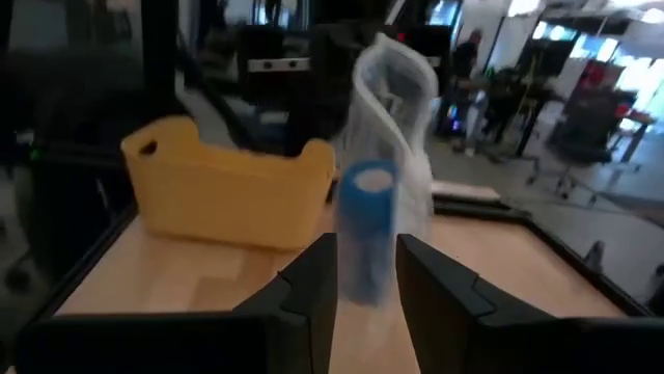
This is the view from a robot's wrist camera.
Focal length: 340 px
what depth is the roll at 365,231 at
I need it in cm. 11.6 cm
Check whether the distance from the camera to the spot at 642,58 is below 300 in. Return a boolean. true
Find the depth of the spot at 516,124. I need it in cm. 416.8 cm
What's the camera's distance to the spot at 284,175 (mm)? 581 mm
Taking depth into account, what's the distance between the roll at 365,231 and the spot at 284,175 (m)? 0.476 m
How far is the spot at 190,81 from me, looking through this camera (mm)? 537 mm
